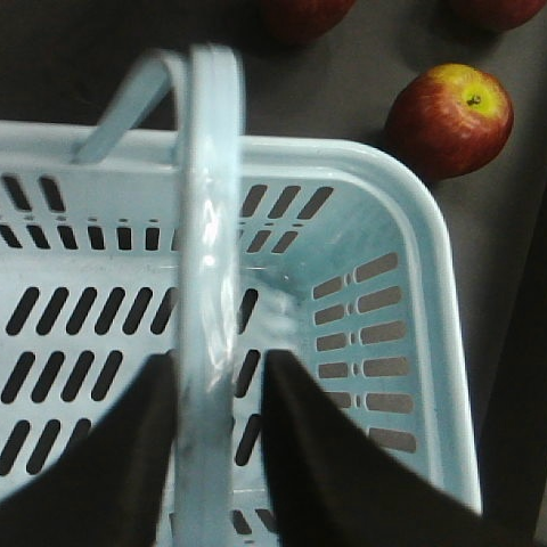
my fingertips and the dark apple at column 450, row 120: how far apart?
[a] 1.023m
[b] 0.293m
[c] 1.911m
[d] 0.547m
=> [b] 0.293m
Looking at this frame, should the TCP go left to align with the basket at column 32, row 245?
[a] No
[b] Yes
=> [b] Yes
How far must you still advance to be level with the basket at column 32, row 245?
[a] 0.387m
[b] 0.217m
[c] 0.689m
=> [b] 0.217m
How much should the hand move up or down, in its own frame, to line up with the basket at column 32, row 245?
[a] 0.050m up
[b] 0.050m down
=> [b] 0.050m down
